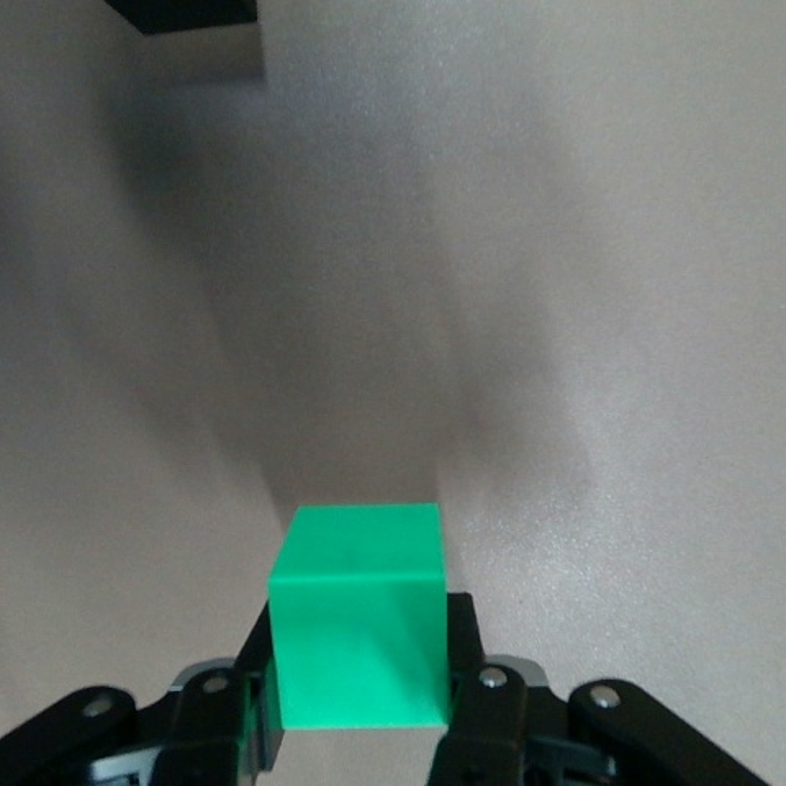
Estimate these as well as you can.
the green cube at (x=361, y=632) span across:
0.034m
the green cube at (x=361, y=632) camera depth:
0.124m
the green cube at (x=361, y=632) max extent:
0.051m
